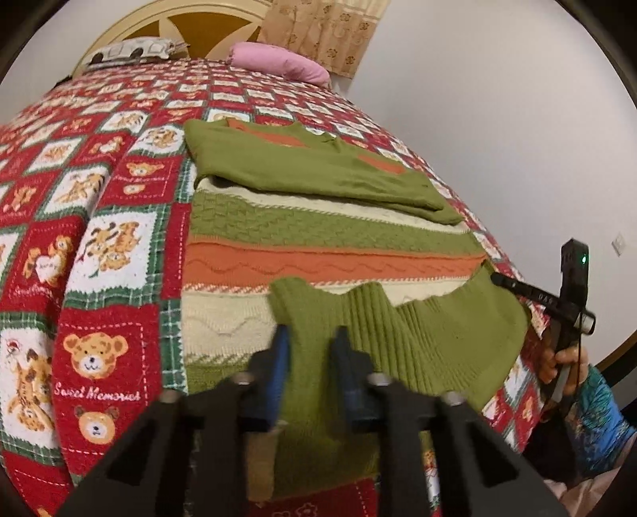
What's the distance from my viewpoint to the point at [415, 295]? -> 190 millimeters.
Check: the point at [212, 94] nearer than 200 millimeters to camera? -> No.
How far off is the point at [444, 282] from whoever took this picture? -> 220 millimeters.
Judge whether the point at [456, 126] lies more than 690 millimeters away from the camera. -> Yes.
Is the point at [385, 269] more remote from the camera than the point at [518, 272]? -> No.
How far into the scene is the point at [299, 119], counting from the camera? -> 429 millimeters.
